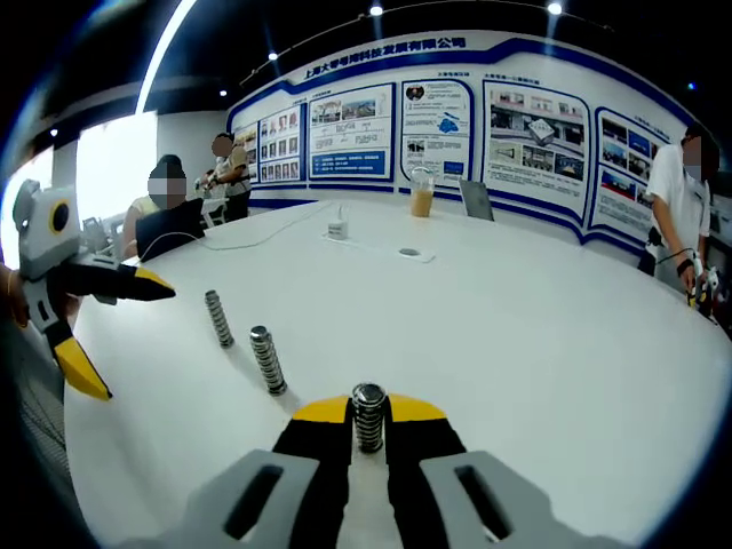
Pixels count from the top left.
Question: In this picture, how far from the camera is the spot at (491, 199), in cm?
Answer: 177.9 centimeters

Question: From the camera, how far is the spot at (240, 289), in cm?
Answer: 30.5 centimeters

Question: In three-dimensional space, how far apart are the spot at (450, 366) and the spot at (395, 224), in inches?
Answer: 21.4 inches

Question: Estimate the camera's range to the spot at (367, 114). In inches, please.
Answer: 80.0 inches

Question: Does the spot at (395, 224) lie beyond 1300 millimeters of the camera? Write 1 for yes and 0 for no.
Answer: 0

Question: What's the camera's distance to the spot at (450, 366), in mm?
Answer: 192 millimeters

